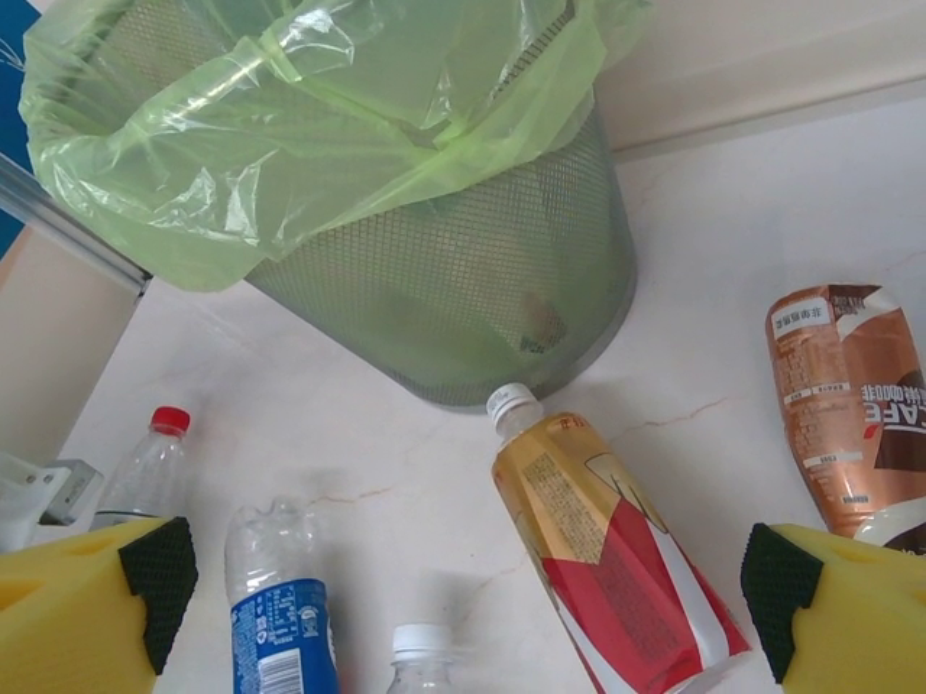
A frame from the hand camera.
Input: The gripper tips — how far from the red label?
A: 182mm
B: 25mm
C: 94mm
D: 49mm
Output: A
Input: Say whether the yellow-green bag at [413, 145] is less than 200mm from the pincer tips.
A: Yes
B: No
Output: A
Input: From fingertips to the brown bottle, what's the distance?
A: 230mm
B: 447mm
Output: A
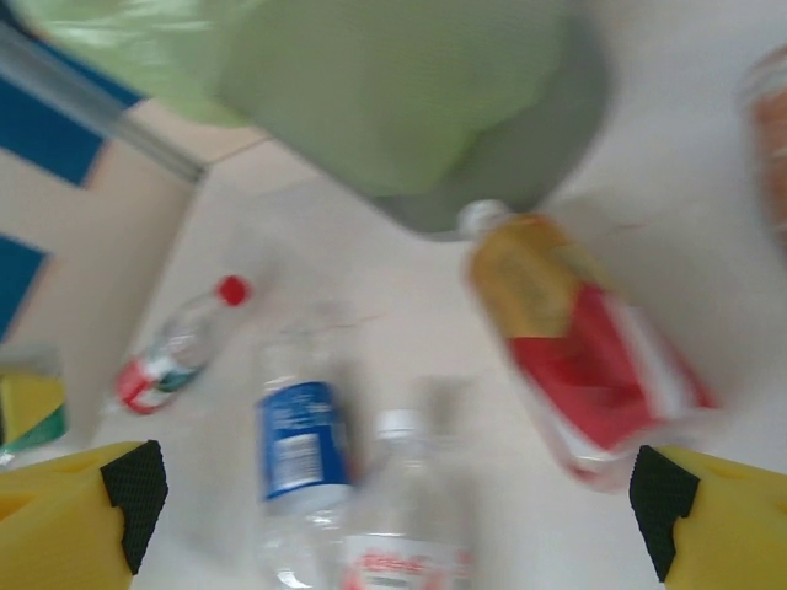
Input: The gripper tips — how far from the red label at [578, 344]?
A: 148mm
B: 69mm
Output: A
